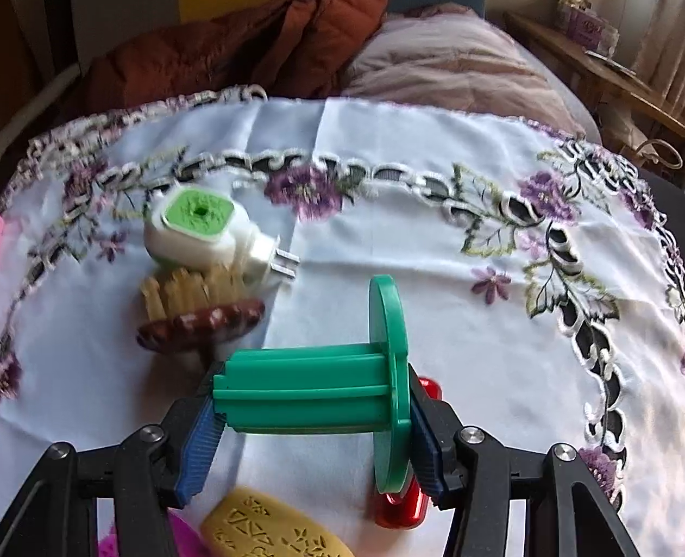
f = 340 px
What's the range from the camera to the green plastic spool located at [313, 390]?
0.097 m.
Tell me whether pixel [387, 25] is closer to the camera than the red tube located at [403, 504].
No.
Estimate the distance from the camera to the brown brush located at [199, 319].
0.125 m.
Distance of the embroidered tablecloth located at [422, 254] relative to the green plastic spool located at [313, 390]?
0.139 m.
In this picture, how far from the camera is the embroidered tablecloth located at [422, 254]?
0.212 m.
what is distance between pixel [490, 459] and the brown brush located at [199, 319]
0.114 m.
